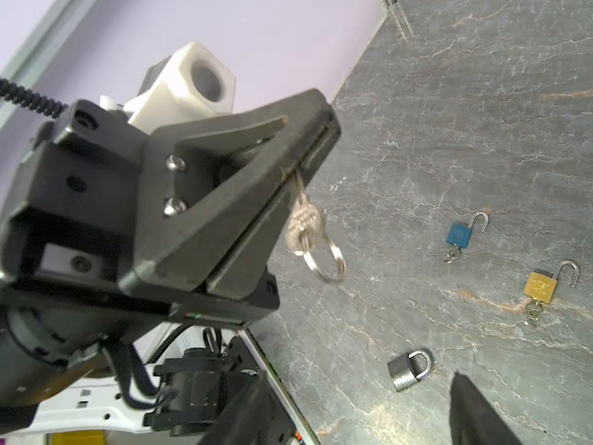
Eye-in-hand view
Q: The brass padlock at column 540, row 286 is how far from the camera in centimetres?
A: 27.6 centimetres.
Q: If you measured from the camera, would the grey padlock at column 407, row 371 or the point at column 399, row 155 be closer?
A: The grey padlock at column 407, row 371.
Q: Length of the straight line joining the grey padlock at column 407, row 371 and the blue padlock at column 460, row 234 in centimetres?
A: 16.5 centimetres.
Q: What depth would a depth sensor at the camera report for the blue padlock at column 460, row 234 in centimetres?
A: 35.3 centimetres.
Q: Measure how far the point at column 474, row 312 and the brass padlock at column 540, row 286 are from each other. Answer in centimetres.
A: 7.4 centimetres.
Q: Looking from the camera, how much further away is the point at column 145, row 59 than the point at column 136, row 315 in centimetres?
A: 41.5 centimetres.
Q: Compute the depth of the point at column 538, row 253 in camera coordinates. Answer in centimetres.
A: 29.5 centimetres.
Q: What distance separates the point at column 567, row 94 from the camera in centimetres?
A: 32.9 centimetres.
